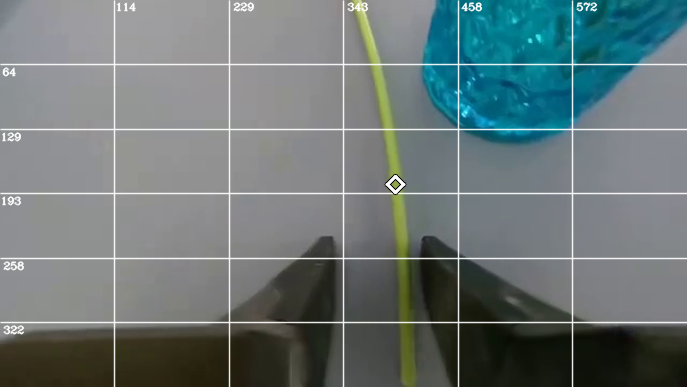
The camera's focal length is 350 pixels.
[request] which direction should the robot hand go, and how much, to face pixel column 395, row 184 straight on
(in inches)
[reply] right by 0.2 and up by 0.9
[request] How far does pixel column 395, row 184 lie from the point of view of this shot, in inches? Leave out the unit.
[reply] 4.2
